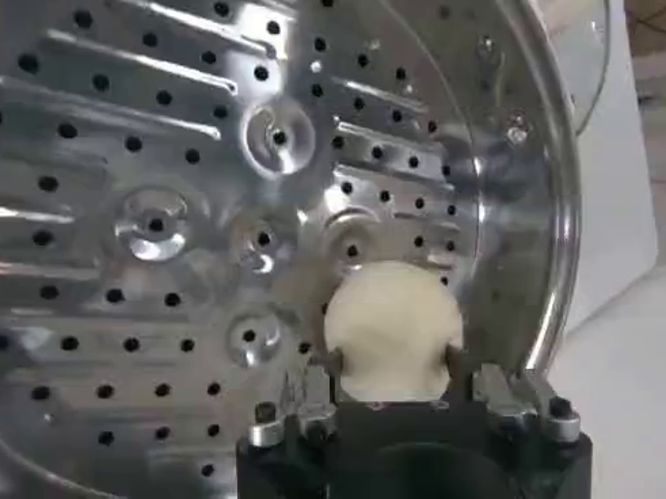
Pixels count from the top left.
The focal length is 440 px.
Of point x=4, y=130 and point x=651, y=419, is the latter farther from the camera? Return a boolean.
True
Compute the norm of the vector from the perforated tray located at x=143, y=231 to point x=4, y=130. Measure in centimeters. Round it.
6 centimetres.
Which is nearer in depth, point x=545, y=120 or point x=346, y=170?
Point x=545, y=120.
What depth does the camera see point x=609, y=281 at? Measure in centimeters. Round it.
56 centimetres.
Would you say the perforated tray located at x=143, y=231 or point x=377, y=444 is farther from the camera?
The perforated tray located at x=143, y=231.
